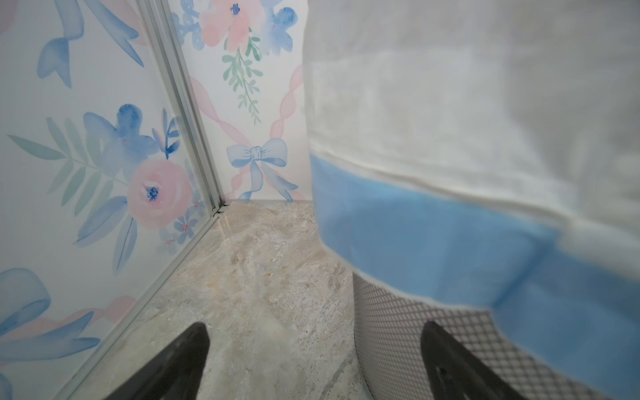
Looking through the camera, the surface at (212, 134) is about 503 mm away.
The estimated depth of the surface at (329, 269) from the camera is 337 mm.
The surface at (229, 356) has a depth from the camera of 250 mm.
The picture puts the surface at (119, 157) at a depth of 348 mm.
